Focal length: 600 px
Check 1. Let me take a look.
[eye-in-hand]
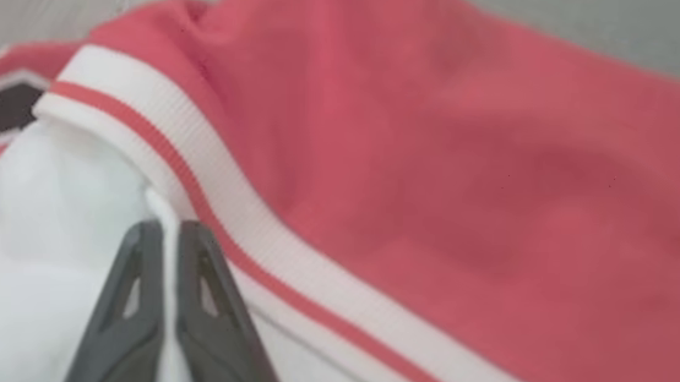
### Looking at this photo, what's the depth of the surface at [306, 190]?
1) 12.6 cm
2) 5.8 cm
1

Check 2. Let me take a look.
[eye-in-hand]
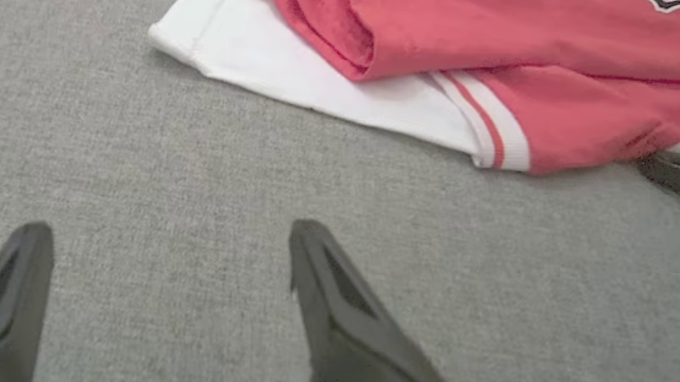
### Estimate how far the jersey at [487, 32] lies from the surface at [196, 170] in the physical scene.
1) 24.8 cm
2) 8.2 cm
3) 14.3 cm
3

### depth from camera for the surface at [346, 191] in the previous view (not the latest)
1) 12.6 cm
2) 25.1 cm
1

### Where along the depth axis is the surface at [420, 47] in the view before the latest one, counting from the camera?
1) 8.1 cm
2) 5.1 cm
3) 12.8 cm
3

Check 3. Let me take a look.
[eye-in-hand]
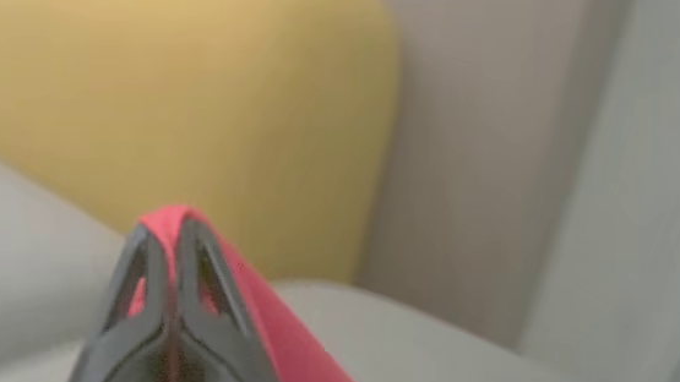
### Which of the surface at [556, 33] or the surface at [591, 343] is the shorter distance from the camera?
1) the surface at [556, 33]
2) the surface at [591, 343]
1

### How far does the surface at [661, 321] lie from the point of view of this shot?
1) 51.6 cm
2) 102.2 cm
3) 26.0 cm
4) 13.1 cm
2

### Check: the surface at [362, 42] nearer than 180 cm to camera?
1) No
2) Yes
2

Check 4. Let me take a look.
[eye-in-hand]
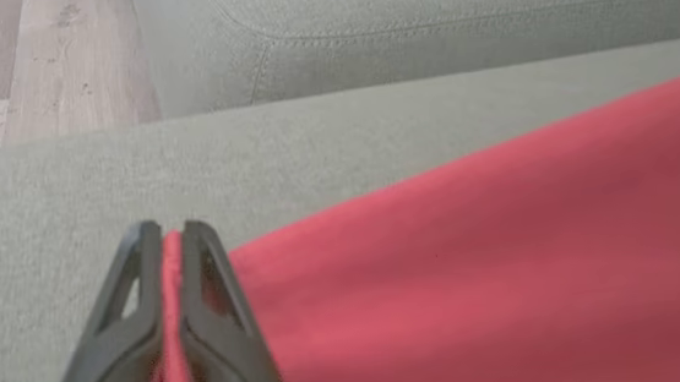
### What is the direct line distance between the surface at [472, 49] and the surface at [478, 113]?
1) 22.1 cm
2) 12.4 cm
1

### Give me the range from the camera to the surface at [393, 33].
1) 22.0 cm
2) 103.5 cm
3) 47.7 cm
3

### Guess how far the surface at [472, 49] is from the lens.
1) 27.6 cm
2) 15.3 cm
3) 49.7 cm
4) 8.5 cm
3

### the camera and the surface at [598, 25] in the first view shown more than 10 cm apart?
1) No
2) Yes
2

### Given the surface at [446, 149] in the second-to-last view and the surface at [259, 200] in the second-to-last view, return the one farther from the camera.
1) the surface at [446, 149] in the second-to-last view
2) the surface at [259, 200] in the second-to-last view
1

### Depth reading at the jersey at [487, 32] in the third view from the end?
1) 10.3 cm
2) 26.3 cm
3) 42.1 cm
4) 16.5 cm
2

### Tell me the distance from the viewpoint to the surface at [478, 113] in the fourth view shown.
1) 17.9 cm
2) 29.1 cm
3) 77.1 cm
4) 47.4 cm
2

